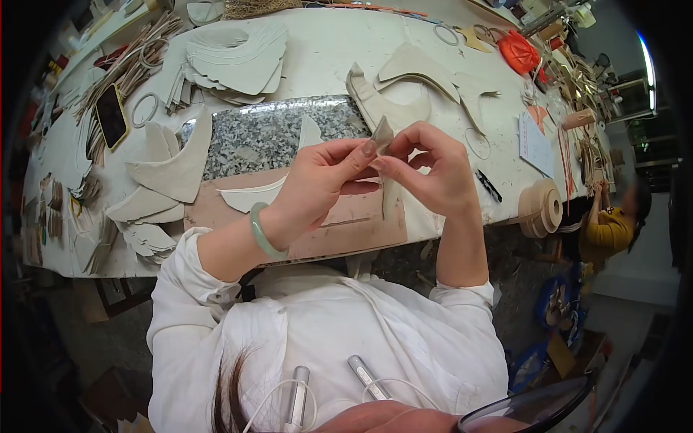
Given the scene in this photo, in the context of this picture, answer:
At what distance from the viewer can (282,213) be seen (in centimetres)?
20.8

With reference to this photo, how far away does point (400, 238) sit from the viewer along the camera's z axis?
0.378 m

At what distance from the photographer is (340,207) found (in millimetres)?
357

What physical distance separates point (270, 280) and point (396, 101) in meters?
0.408

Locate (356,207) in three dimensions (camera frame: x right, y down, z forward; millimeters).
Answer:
(15, -13, 363)

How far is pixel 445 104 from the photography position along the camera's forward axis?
17.47 inches

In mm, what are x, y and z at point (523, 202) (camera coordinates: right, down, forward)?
(469, -36, 456)

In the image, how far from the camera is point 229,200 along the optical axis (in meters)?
0.318

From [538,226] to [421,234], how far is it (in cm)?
35.4

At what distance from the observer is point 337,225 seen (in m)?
0.355

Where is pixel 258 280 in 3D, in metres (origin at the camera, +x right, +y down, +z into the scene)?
(-0.165, 0.120, 0.377)

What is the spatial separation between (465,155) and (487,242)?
4.918 feet

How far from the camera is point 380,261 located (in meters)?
1.149

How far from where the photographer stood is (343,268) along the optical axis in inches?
18.40

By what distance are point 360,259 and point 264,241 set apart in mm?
290

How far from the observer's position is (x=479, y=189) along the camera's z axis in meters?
0.445

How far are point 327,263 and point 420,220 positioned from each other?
210mm
